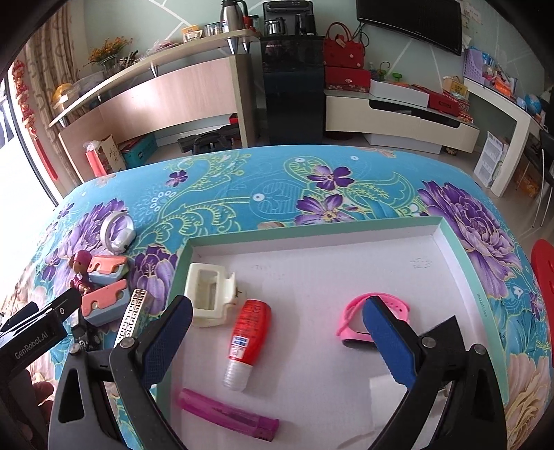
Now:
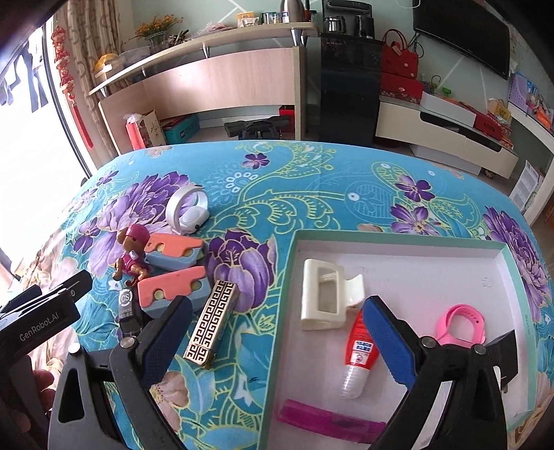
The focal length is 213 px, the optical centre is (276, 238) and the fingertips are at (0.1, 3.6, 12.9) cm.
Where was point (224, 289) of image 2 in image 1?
[139, 296]
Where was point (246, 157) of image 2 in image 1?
[170, 176]
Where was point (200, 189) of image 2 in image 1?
[125, 213]
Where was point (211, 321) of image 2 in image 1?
[129, 323]
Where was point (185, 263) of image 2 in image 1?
[114, 278]
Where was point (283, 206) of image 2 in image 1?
[193, 217]
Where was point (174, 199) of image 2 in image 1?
[104, 225]
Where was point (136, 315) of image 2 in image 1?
[81, 323]
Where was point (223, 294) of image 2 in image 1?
[137, 300]
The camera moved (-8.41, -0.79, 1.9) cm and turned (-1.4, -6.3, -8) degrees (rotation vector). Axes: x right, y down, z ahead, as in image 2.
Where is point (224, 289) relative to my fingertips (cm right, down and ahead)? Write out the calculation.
Same point in image 1: (139, 296)
Lens distortion: too large to triangulate
Estimated depth ≈ 18.1 cm
Right of the camera ≈ -4.6 cm
Down from the camera ≈ 4.6 cm
From the fingertips = (right, down, depth) - fingertips = (-4.6, 4.6, 18.1) - (0.1, 3.6, 12.9) = (-4.7, 1.0, 5.2) cm
Between the fingers? no
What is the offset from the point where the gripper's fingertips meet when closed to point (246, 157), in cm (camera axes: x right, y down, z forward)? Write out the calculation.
Same point in image 1: (170, 176)
Lens distortion: too large to triangulate
Estimated depth ≈ 32.6 cm
Right of the camera ≈ -4.8 cm
Down from the camera ≈ -13.1 cm
From the fingertips = (right, down, depth) - fingertips = (-4.8, -13.1, 32.6) - (0.1, 3.6, 12.9) = (-4.9, -16.7, 19.7) cm
Between the fingers? no
